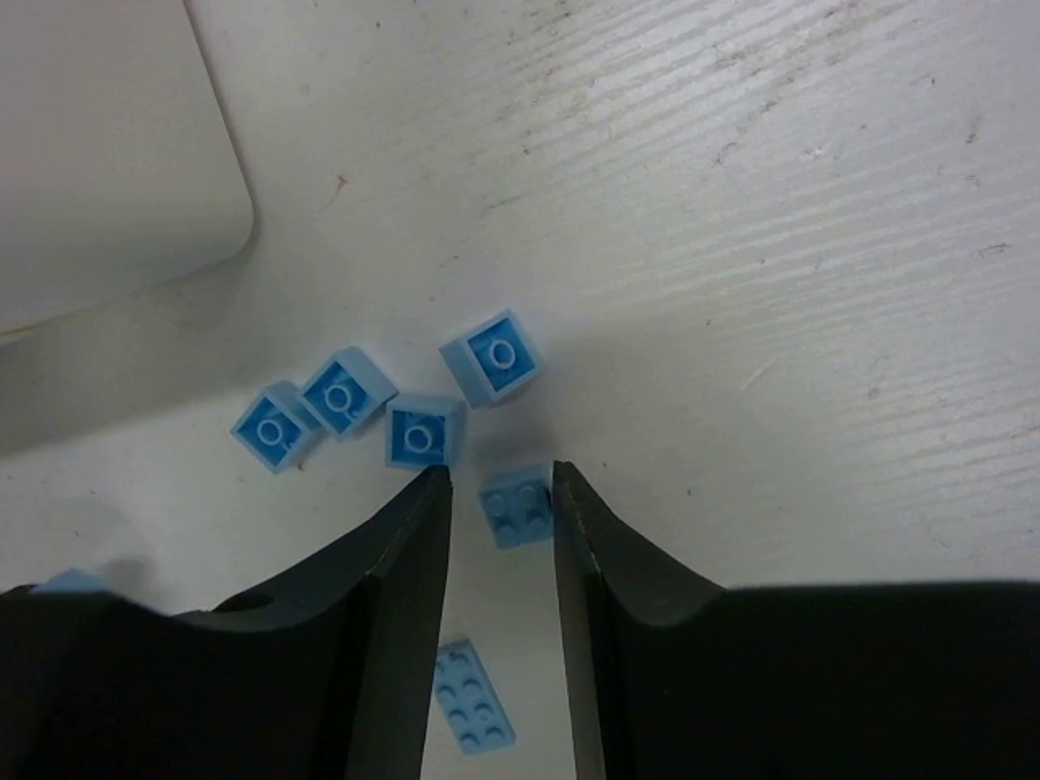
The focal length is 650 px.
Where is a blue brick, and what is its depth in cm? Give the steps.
Position in the image: (348, 389)
Opposite edges: (318, 418), (374, 364)
Span in the image = √((374 − 318)² + (418 − 364)²) = 78 px
True span ≈ 1.8 cm
Depth = focal length × true span / span in the image = 650 × 1.8 / 78 = 15.0 cm
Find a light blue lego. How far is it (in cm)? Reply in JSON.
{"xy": [478, 722], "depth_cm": 17.6}
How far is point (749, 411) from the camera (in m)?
0.14
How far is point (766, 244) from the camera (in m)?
0.14
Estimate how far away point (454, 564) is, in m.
0.17
